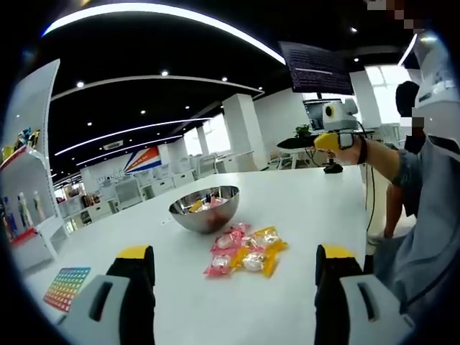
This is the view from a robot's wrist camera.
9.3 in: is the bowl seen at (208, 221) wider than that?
No.
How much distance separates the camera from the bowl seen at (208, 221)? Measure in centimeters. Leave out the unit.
33.0
